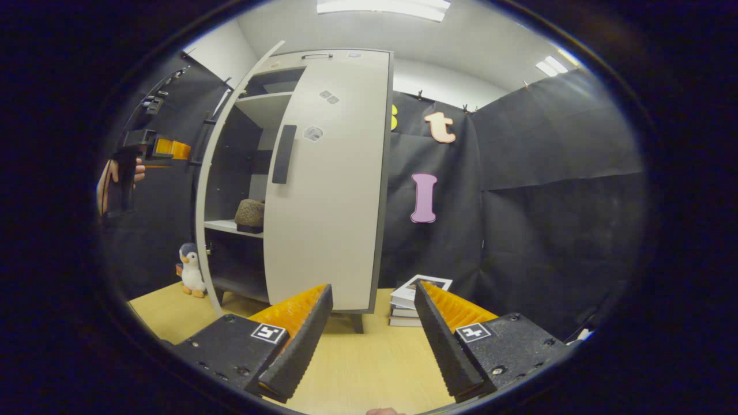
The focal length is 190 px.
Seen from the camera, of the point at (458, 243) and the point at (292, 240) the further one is the point at (458, 243).
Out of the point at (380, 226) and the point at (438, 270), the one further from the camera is the point at (438, 270).
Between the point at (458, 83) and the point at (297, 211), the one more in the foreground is the point at (297, 211).
